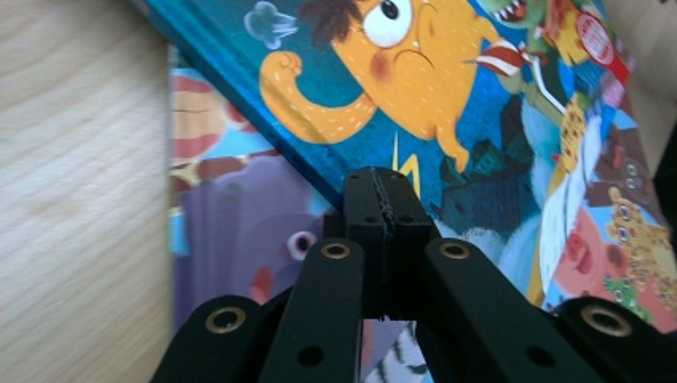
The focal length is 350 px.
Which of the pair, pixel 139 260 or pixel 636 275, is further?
pixel 636 275

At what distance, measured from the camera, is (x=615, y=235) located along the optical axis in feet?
0.59

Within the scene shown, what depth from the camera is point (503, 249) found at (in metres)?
0.14

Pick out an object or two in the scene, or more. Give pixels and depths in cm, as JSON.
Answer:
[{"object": "colourful book", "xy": [232, 208], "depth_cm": 11.4}]

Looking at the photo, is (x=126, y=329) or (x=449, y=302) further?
(x=126, y=329)

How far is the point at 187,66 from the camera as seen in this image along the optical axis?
0.12 m

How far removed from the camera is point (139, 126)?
0.11 m

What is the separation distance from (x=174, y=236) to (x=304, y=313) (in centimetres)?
6.8

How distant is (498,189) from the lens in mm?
155

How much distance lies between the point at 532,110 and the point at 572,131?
0.099ft

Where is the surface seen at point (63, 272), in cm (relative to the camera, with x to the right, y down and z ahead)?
(-7.8, 2.3, 9.7)

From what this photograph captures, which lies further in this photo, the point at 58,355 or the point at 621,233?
the point at 621,233

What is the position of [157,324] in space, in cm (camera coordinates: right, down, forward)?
(-5.5, 4.0, 10.4)

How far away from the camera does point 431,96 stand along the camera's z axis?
0.491 feet

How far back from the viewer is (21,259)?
94mm

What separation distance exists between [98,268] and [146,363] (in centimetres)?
3.1

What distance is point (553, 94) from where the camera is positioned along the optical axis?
18.6cm

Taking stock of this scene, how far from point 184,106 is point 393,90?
0.08 m
